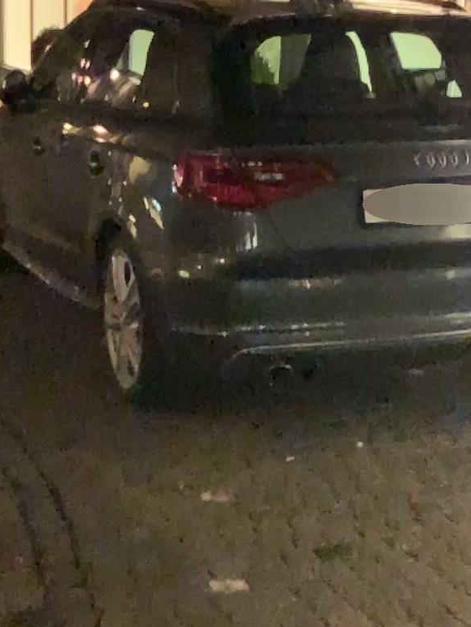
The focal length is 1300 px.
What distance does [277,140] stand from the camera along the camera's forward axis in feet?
13.7

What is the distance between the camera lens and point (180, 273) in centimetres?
416

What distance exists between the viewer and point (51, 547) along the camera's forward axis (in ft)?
11.0

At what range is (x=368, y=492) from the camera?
376 centimetres

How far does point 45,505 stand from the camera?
12.0 feet

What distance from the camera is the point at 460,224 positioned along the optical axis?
4.23 metres

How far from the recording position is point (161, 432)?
4299 millimetres

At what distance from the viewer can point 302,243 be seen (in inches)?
161

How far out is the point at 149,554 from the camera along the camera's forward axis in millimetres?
3334
